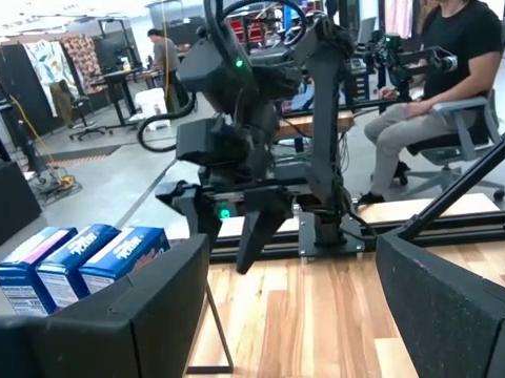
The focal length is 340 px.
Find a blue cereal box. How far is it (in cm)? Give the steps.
Position in the image: (139, 245)
Opposite edges: (82, 276), (163, 230)
Apparent span = √((163 - 82)² + (276 - 230)²) = 93 px
Real span ≈ 8.1 cm
Distance from the camera = focal length × real span / apparent span = 340 × 8.1 / 93 = 29.6 cm
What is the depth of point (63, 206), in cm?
348.2
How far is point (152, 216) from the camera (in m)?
2.917
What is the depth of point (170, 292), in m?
0.075
